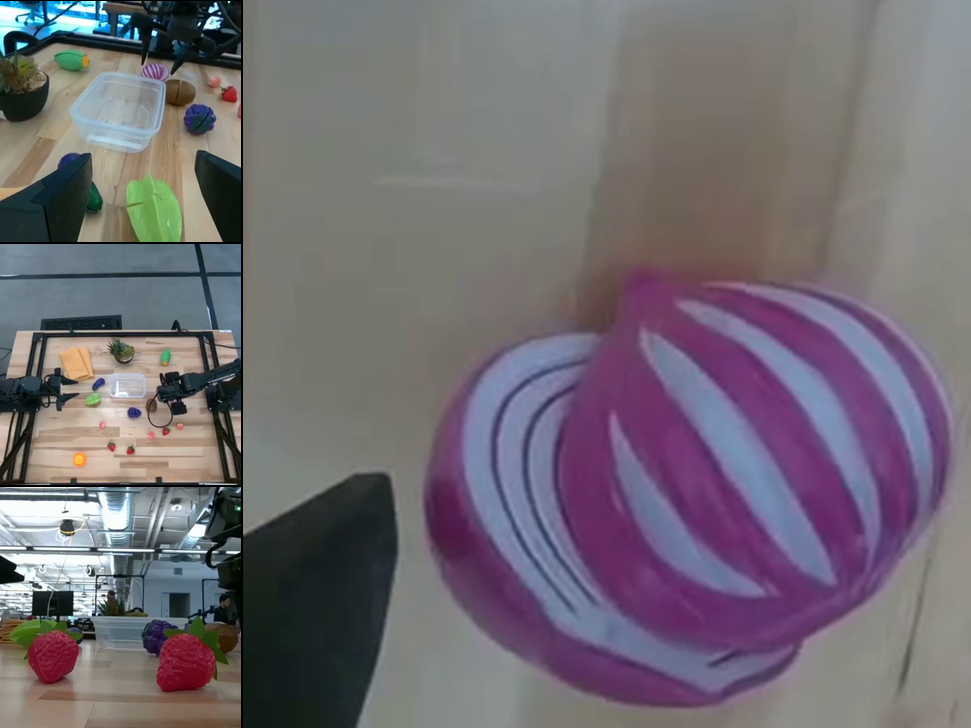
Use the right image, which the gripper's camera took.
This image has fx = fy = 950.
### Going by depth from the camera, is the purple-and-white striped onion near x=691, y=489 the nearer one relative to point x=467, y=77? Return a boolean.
True

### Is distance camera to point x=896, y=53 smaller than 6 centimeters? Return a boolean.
False

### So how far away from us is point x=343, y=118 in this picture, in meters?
0.120 meters

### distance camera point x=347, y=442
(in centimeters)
13.3 centimeters

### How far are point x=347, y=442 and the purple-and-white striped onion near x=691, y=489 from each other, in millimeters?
56 millimeters

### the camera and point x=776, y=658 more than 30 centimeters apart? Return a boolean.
False

